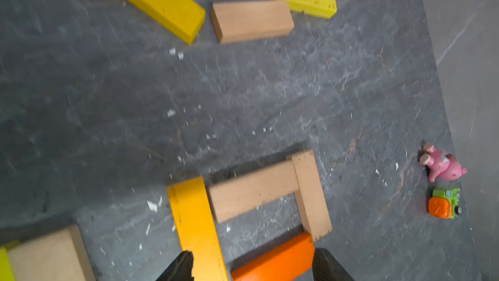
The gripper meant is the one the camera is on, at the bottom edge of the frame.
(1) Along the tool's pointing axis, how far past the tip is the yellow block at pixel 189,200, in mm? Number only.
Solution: 62
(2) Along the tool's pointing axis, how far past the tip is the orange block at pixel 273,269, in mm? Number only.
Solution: 55
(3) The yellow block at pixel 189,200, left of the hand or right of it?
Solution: left
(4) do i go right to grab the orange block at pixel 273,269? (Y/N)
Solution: Y
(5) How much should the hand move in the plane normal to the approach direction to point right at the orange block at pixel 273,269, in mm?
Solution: 18 to the right; 85 down
